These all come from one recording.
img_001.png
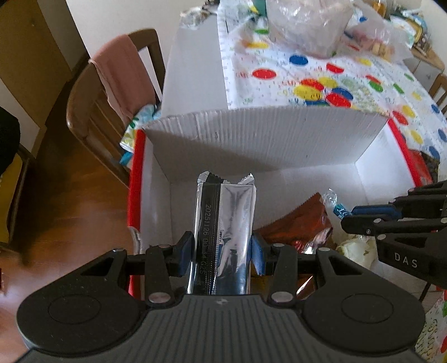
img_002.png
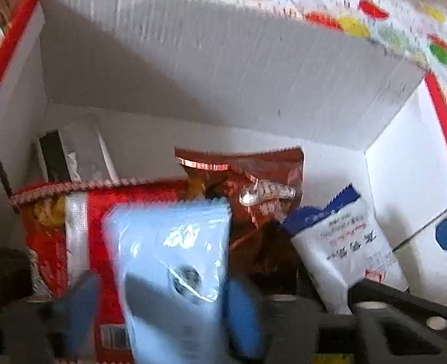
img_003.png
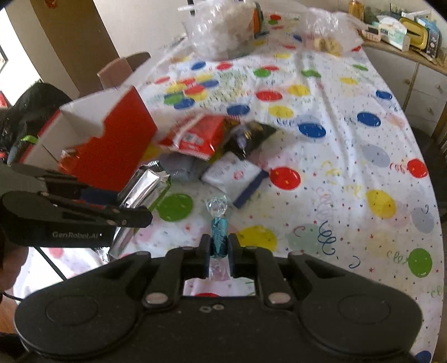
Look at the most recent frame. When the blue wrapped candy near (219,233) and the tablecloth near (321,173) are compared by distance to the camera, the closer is the blue wrapped candy.
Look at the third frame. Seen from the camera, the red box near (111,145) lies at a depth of 26.7 centimeters.
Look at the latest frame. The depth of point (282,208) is 23.6 centimeters.
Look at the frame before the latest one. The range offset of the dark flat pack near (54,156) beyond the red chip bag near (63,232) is 4.6 centimeters.
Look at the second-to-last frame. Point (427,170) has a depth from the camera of 24.9 centimeters.
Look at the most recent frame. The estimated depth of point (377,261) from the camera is 17.3 centimeters.
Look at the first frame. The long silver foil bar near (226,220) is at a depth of 12.9 centimeters.
